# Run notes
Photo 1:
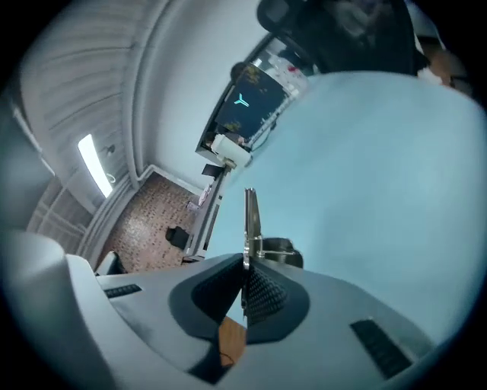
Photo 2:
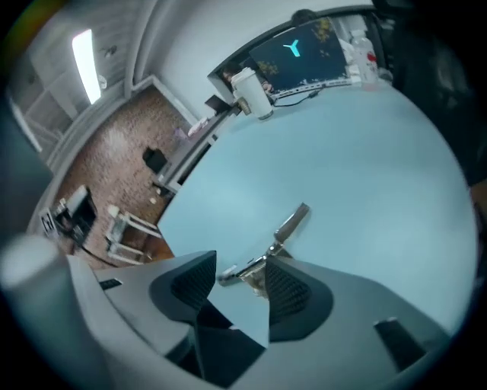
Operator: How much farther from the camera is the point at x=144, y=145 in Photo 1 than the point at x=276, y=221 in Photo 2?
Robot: 1.79 metres
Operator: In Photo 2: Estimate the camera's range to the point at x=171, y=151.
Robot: Roughly 2.26 metres
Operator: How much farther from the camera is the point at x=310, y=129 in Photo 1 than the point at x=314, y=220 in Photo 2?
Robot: 0.11 metres
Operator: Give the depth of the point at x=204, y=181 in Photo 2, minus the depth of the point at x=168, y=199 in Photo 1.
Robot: -2.11 metres
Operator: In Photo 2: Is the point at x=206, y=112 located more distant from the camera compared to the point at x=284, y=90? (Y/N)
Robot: Y
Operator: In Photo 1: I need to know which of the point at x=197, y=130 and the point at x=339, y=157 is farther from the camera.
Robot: The point at x=197, y=130
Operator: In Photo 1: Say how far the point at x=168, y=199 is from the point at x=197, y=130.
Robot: Roughly 1.76 metres
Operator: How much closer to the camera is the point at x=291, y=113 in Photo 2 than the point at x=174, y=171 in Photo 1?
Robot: 2.15 metres
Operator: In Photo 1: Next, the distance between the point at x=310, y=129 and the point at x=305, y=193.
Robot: Roughly 0.19 metres
